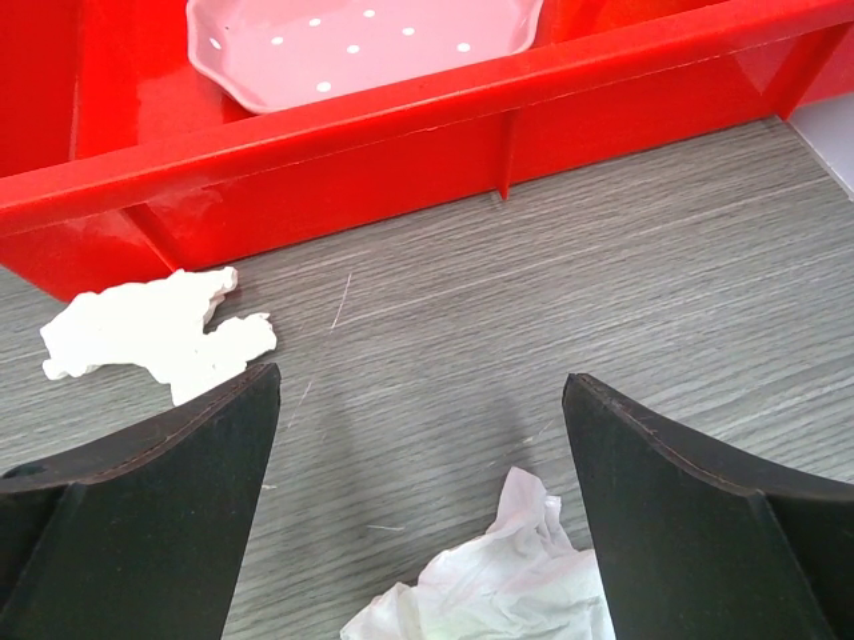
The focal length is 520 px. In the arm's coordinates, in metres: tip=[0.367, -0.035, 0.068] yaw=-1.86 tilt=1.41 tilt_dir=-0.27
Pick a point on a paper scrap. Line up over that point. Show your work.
Paper scrap: pixel (147, 326)
Going straight down, the gripper lands at: (431, 437)
Gap right in the picture ~ -0.107 m
Gap up in the picture ~ 0.037 m
Picture right, in the arm's axes = (cos(yaw), sin(yaw)) = (cos(-1.86), sin(-1.86)) = (-0.285, -0.958)
Picture up, in the arm's axes = (-sin(yaw), cos(yaw)) = (0.958, -0.285)
Move = gap right * picture right + gap up * picture up = -0.107 * (-0.285, -0.958) + 0.037 * (0.958, -0.285) = (0.066, 0.092) m
Target = tip + move = (0.367, -0.035) + (0.066, 0.092) = (0.433, 0.057) m
Length of the move = sqrt(0.066**2 + 0.092**2) = 0.113 m
Lined up before moving (within 0.02 m)? 0.113 >= 0.02, so no
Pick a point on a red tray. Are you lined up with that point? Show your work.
Red tray: pixel (138, 176)
Going straight down, the gripper lands at: (431, 437)
Gap right in the picture ~ -0.085 m
Gap up in the picture ~ 0.058 m
Picture right, in the arm's axes = (cos(yaw), sin(yaw)) = (cos(-1.86), sin(-1.86)) = (-0.285, -0.958)
Picture up, in the arm's axes = (-sin(yaw), cos(yaw)) = (0.958, -0.285)
Move = gap right * picture right + gap up * picture up = -0.085 * (-0.285, -0.958) + 0.058 * (0.958, -0.285) = (0.080, 0.065) m
Target = tip + move = (0.367, -0.035) + (0.080, 0.065) = (0.447, 0.030) m
Length of the move = sqrt(0.080**2 + 0.065**2) = 0.103 m
Lined up (within 0.02 m)? 0.103 >= 0.02, so no
